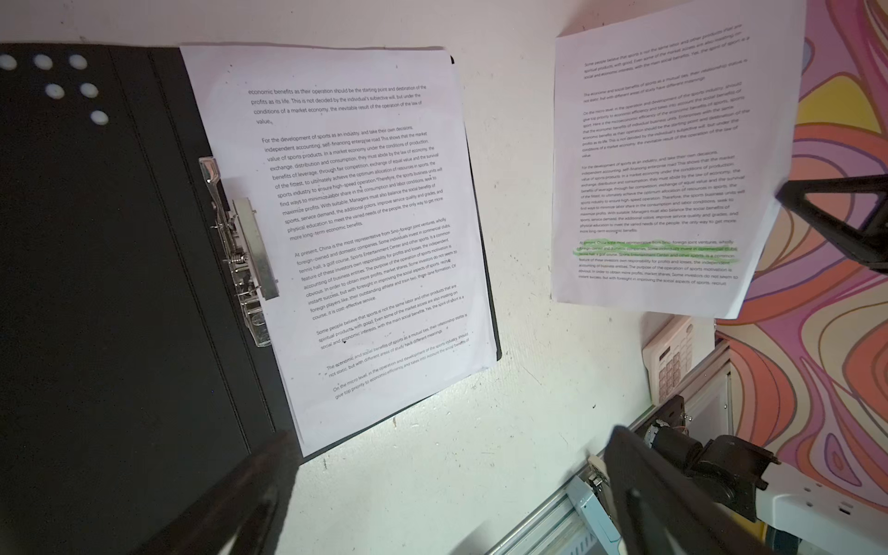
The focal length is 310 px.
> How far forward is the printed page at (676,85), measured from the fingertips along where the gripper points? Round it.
12 inches.
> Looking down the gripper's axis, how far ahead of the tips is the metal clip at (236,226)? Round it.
6 inches.
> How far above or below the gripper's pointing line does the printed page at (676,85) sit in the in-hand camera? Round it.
4 inches up.
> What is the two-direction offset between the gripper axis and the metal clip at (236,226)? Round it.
6 inches left; 1 inch up.
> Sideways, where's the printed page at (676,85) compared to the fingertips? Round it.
10 inches right.
